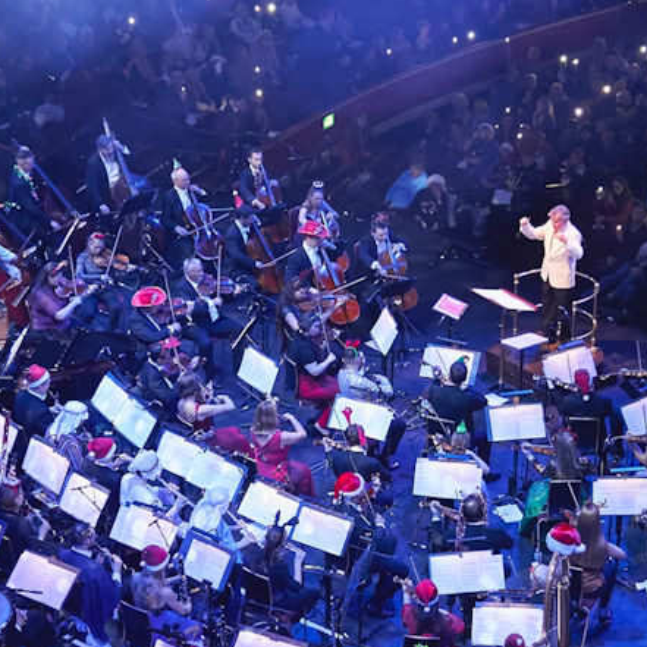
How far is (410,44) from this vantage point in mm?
22834

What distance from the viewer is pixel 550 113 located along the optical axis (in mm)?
20363

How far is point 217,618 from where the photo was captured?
1095 cm

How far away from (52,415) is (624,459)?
6.12 metres

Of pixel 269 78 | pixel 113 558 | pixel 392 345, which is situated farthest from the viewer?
pixel 269 78

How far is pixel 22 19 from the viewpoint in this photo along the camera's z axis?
21.9 meters

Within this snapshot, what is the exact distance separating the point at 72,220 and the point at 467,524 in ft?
25.6

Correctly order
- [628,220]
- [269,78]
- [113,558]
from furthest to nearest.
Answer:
[269,78] > [628,220] > [113,558]

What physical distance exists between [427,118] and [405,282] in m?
7.07

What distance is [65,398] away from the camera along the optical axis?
14.6m

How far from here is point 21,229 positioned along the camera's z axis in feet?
56.0

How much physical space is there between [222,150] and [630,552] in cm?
1076

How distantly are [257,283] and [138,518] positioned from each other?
6.67 meters

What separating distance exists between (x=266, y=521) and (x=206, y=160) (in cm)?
1114

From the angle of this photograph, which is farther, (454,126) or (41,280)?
(454,126)

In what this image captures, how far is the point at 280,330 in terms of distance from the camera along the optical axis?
15.2 meters

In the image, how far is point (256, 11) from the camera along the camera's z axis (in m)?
22.5

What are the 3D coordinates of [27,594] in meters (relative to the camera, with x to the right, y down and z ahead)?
(-2.32, 2.13, 9.95)

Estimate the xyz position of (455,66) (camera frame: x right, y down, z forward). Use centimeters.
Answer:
(228, -442, 2229)

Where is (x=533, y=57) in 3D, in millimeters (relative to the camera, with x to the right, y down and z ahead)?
(3640, -4598, 22412)

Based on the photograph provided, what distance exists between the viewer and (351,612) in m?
11.8

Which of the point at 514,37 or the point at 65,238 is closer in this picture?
the point at 65,238

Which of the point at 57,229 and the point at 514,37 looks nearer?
the point at 57,229
